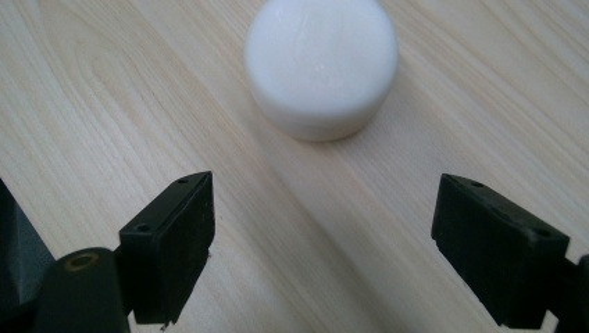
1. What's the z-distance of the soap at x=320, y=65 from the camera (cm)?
Roughly 11.7 cm
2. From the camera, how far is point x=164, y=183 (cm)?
Roughly 14.7 cm
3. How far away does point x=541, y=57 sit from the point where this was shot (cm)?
Roughly 15.7 cm
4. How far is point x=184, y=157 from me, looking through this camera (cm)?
Roughly 14.9 cm
